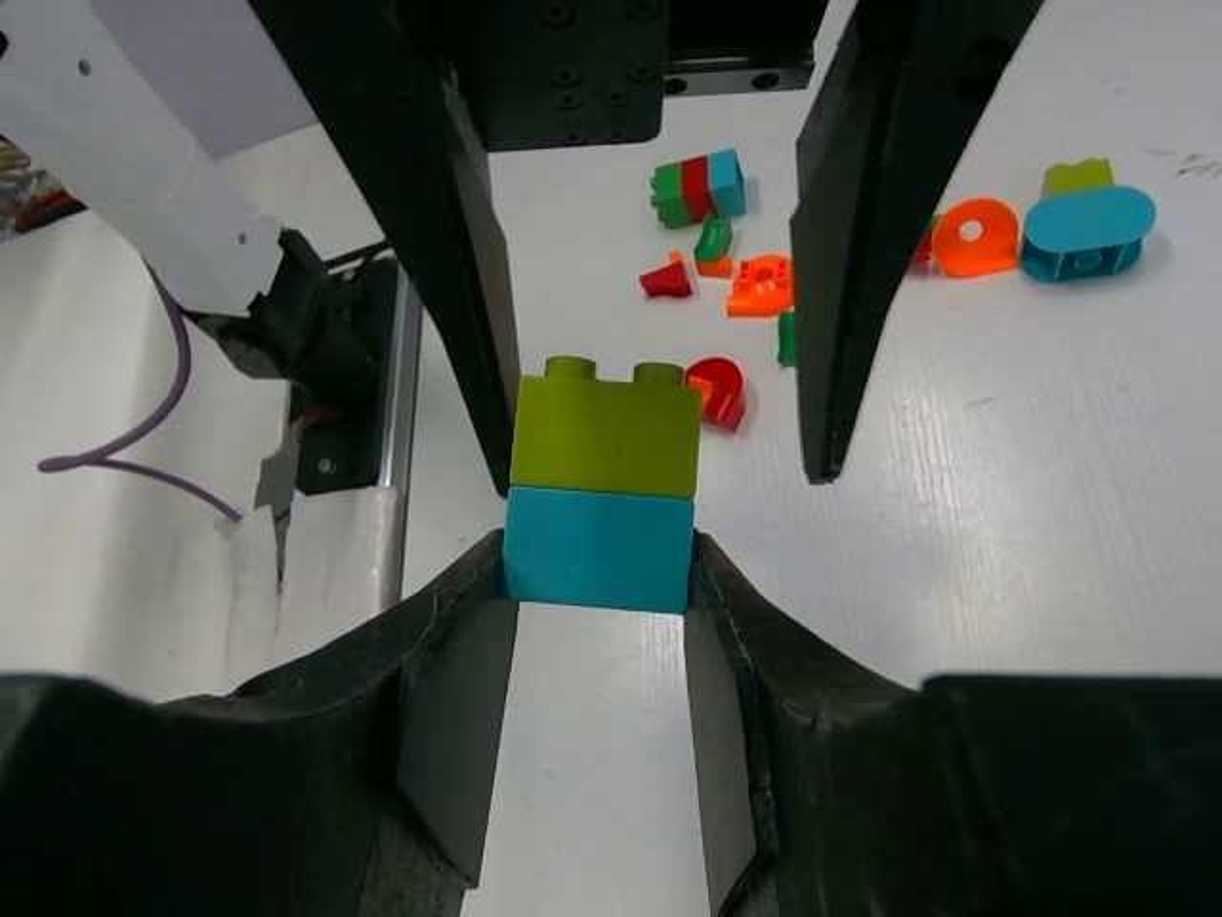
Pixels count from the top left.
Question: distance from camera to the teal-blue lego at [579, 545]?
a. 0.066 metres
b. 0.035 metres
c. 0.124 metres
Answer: c.

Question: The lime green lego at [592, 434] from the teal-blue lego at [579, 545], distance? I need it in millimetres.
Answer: 18 millimetres.

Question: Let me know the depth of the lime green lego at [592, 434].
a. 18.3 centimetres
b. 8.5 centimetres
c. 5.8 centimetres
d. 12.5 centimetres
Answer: d.

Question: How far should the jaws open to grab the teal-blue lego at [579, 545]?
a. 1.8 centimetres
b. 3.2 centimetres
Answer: a.

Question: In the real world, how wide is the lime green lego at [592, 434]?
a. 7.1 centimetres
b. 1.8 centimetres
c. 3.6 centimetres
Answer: b.

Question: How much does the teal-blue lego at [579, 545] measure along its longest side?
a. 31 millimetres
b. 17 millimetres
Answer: a.

